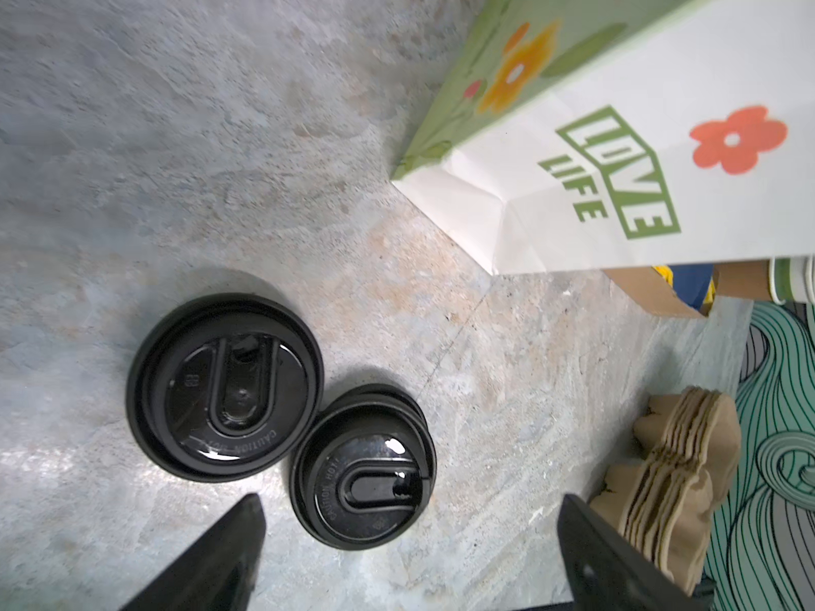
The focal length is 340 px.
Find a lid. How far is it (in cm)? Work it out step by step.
Location: (226, 372)
Opposite edges: (225, 294), (225, 480)
Size in pixels = 480 - 294 = 186 px
Real size ~ 8.4 cm
Distance = focal length * real size / size in pixels = 340 * 8.4 / 186 = 15.4 cm
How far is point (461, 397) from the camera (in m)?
0.274
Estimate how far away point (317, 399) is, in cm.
19.0
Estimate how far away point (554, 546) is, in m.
0.352
